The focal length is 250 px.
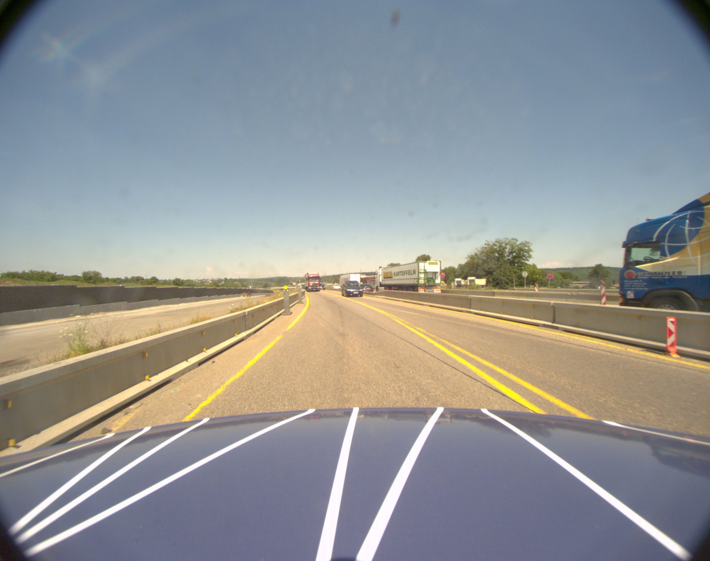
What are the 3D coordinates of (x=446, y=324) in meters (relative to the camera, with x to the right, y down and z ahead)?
(3.24, 1.48, 8.94)

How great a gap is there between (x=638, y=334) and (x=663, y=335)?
0.40 m

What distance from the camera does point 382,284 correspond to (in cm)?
3542

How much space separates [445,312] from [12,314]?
153ft

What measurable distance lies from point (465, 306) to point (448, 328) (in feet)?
12.8

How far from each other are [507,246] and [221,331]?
260ft

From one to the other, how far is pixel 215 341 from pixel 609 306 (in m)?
17.9

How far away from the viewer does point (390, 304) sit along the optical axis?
17531 millimetres

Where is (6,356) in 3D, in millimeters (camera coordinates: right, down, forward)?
(-16892, 3538, 12028)

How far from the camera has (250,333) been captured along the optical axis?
784cm

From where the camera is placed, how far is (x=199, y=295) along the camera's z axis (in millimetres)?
79525

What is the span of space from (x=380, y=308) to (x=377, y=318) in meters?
3.45

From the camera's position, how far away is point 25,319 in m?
29.8

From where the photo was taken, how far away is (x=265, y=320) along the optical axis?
32.7ft

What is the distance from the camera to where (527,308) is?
26.3 feet

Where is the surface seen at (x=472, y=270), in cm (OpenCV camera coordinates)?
(3686, -396, 7896)

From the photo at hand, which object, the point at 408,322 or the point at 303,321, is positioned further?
the point at 303,321

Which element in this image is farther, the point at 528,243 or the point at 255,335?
the point at 528,243

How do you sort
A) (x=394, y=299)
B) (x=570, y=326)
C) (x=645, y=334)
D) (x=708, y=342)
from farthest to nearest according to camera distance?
1. (x=394, y=299)
2. (x=570, y=326)
3. (x=645, y=334)
4. (x=708, y=342)

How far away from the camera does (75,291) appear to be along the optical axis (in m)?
36.7

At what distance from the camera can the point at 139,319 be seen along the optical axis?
26528 mm

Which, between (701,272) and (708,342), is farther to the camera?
(701,272)

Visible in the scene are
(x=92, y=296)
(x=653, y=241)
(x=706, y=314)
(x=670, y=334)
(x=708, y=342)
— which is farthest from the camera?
(x=92, y=296)
